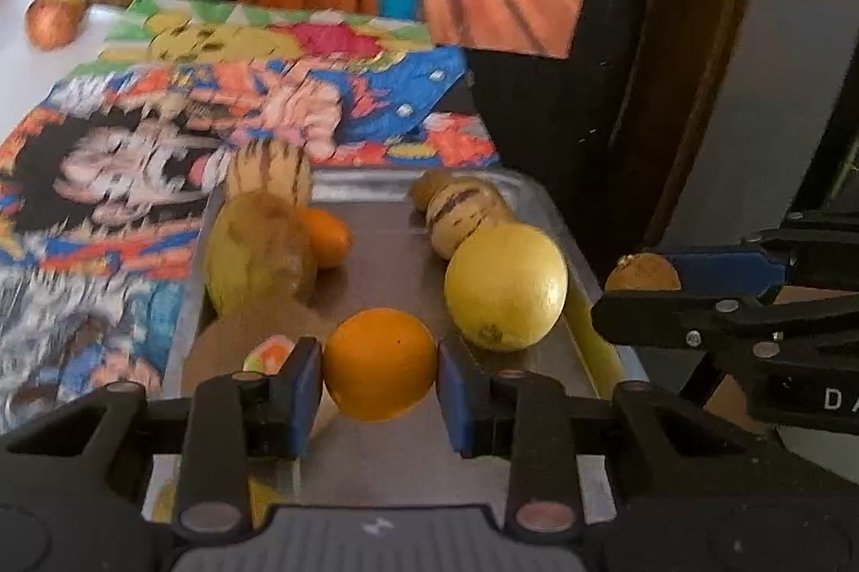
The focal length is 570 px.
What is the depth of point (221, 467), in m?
0.07
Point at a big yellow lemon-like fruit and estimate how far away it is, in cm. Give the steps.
Pixel: (504, 288)
Edges: (505, 224), (505, 351)
Size in the image = 351 - 224 = 127 px
Actual size ≈ 5.5 cm
Distance from the camera = focal length · actual size / size in the image = 570 · 5.5 / 127 = 24.7 cm
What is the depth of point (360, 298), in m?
0.28
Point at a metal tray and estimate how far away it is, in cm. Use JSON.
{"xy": [401, 461], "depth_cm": 20.1}
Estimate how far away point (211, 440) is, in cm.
7.7
